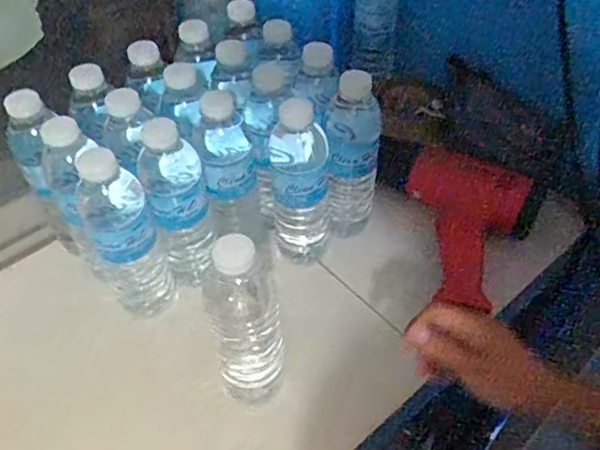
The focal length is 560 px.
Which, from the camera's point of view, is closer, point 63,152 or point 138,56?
point 63,152

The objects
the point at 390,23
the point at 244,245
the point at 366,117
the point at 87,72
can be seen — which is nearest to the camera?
the point at 244,245

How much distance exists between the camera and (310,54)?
1.885ft

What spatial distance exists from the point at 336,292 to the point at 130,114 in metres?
0.29

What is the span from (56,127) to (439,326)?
381mm

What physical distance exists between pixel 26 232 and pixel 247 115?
0.918 ft

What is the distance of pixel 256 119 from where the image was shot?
0.63 metres

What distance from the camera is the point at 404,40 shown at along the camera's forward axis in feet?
2.51

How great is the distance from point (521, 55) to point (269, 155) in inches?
11.21

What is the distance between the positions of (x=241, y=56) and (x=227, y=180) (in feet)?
0.47

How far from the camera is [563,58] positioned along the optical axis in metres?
0.56

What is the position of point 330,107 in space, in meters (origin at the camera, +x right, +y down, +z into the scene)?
(0.034, -0.131, 0.620)

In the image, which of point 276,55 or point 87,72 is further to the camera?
point 276,55

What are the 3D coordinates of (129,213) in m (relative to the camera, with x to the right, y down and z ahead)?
(-0.164, -0.011, 0.536)

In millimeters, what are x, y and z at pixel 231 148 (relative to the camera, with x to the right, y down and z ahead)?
(-74, -84, 608)

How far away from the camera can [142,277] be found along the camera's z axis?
1.940 feet

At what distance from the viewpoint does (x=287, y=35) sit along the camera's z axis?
2.054 feet

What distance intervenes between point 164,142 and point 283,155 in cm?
14.4

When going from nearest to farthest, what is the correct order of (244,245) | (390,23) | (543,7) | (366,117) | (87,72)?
(244,245)
(543,7)
(87,72)
(366,117)
(390,23)

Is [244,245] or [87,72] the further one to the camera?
[87,72]

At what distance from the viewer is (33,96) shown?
0.52 meters

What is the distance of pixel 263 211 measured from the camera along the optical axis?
650 mm

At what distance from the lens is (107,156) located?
1.567 ft
